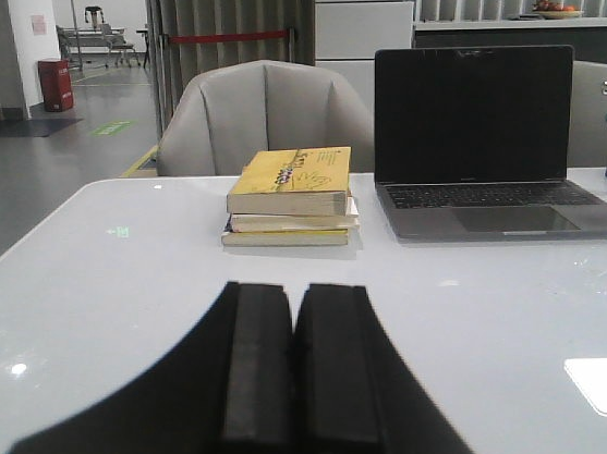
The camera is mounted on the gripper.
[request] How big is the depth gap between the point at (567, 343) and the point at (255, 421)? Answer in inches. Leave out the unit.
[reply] 15.0
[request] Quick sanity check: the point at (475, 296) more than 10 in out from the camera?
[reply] yes
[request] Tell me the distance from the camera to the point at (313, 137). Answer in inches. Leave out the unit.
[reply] 45.8
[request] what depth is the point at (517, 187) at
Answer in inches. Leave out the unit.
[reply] 31.5
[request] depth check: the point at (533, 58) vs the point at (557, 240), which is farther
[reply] point at (533, 58)
